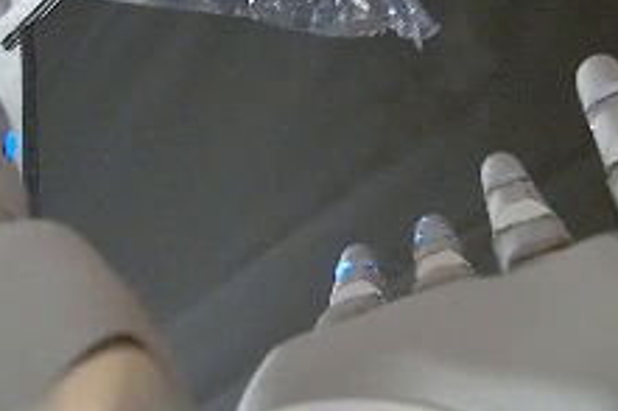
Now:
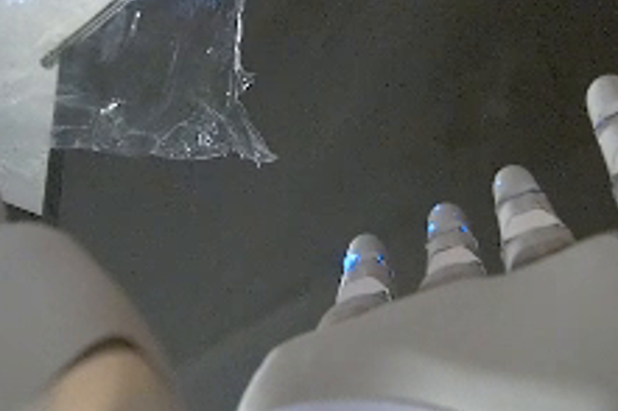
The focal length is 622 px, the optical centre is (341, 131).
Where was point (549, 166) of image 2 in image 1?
[510, 82]
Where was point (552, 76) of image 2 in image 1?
[509, 0]
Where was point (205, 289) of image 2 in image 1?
[194, 242]
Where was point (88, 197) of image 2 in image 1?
[67, 171]
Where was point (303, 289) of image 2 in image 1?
[288, 229]
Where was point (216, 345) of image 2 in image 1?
[211, 292]
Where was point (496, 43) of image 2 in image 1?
out of view
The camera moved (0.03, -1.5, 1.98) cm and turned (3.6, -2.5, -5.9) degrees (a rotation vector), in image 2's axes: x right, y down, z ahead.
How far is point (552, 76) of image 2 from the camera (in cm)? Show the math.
Same point in image 1: (509, 0)
Lens distortion: small, but non-square pixels can throw off triangulation
Depth by eye ≈ 53.8 cm
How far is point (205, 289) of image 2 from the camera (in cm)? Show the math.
Same point in image 1: (194, 242)
Lens distortion: small, but non-square pixels can throw off triangulation
Depth by eye ≈ 64.7 cm
